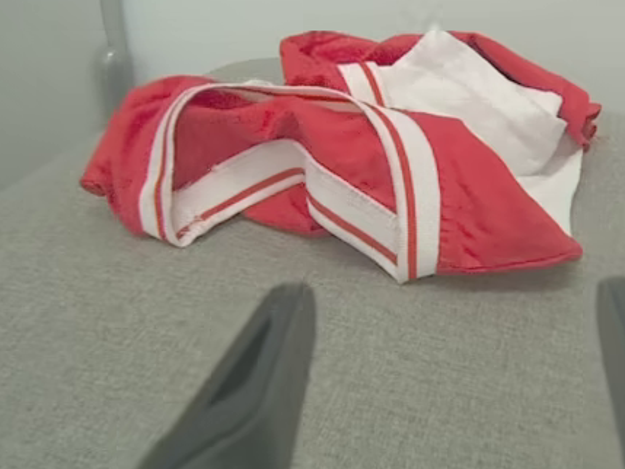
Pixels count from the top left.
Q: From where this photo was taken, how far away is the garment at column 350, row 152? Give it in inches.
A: 11.6in
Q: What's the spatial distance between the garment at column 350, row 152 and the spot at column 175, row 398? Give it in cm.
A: 11.3cm
